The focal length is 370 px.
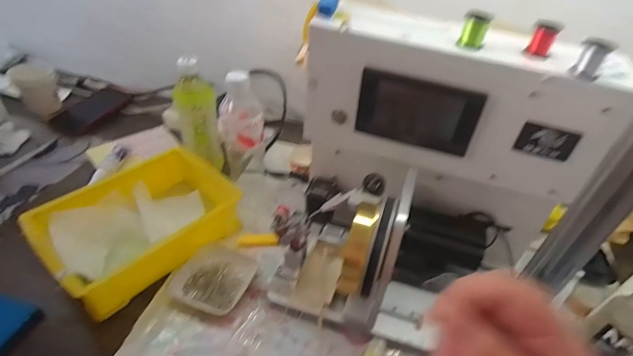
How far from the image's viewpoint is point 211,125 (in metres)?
0.646

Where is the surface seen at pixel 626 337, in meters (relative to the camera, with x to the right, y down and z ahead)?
(0.343, 0.176, 0.376)

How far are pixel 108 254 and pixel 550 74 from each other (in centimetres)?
67.6

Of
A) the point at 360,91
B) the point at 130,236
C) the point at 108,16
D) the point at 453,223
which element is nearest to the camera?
the point at 360,91

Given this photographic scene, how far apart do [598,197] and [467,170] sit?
0.143m

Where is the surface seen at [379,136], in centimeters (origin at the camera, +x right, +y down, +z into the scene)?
(7.9, -5.1, 44.8)

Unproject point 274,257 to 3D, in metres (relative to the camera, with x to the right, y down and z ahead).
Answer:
(-0.066, 0.128, 0.594)

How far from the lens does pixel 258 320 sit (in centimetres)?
50.0

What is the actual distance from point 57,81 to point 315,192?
0.634m

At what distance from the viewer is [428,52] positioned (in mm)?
381

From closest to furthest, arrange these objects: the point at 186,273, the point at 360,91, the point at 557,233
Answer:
the point at 557,233 < the point at 360,91 < the point at 186,273

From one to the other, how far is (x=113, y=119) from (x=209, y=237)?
426mm

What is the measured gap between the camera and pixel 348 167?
0.546 meters

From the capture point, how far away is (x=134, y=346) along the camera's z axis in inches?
18.60

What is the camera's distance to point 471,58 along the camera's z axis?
369mm

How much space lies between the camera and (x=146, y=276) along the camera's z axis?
51.0 cm

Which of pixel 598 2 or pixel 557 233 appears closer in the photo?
pixel 557 233

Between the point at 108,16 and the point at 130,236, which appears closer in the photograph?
the point at 130,236

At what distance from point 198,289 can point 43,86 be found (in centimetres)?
57.7

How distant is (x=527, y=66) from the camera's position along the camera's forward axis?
0.354 metres

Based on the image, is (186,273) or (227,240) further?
(227,240)

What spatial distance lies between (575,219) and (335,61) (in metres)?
0.297

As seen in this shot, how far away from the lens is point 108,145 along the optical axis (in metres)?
0.770
